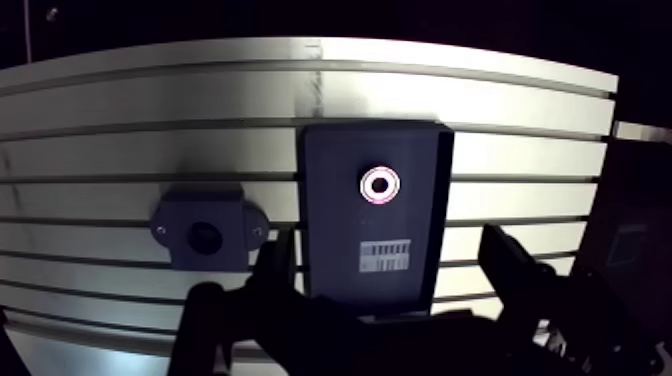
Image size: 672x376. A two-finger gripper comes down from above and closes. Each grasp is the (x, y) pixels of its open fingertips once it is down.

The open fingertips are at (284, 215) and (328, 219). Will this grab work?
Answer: Yes

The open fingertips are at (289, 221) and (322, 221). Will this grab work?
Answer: Yes

